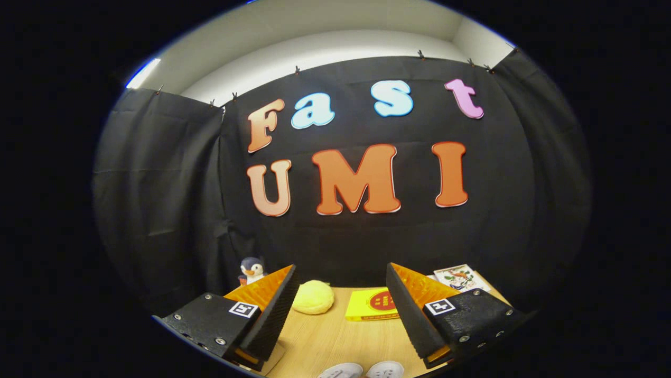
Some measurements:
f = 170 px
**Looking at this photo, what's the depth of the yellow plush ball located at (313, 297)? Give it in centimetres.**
46.4 cm

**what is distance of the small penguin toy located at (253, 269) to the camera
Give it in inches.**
22.2 in

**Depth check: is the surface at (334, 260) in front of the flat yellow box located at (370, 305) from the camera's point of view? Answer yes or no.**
no

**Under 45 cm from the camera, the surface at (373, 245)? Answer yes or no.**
no

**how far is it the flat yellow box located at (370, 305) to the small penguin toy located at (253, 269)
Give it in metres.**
0.467 m

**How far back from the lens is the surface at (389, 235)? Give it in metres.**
0.663 m

